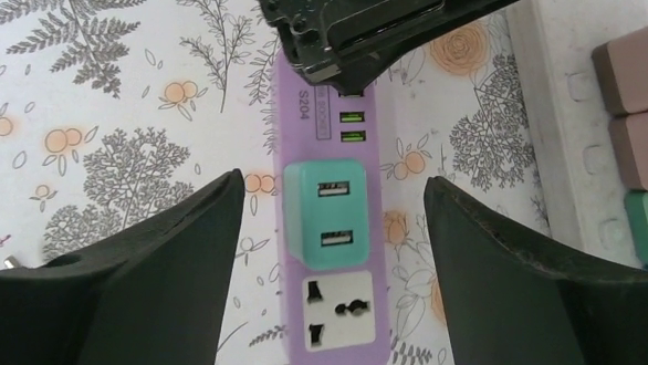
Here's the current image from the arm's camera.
From the camera's angle, does the teal plug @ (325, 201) head right if it's pushed away from the white power strip @ (573, 17)?
no
From the camera's view, which way, right or left, would the white power strip @ (573, 17) need to slide to meet the gripper?
left
Someone says the white power strip @ (573, 17) is farther from the camera than the teal plug. Are they right?
yes
Suppose we store range-from-camera for the white power strip @ (573, 17) and the teal plug. Which gets the minimum of the two ranges, the white power strip @ (573, 17) or the teal plug?
the teal plug
